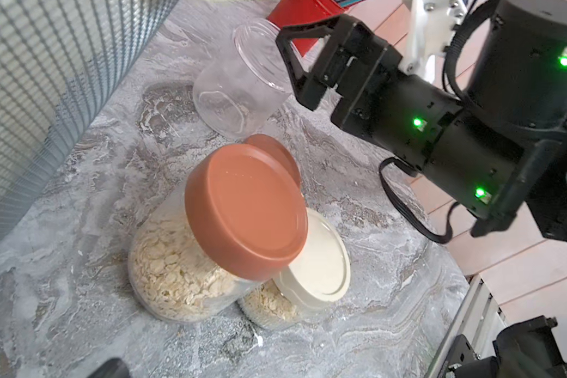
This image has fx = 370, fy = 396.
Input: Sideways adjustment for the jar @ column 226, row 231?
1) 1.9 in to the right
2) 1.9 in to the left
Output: 2) 1.9 in to the left
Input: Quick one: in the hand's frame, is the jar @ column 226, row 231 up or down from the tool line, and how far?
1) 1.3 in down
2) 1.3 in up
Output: 1) 1.3 in down
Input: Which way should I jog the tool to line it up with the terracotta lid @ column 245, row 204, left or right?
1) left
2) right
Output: 1) left
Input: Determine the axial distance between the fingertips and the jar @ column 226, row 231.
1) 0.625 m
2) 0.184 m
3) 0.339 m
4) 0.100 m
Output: 4) 0.100 m
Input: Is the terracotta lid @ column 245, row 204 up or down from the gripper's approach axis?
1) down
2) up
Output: 1) down
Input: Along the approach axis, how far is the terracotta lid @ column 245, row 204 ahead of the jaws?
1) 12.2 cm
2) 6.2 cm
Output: 1) 12.2 cm
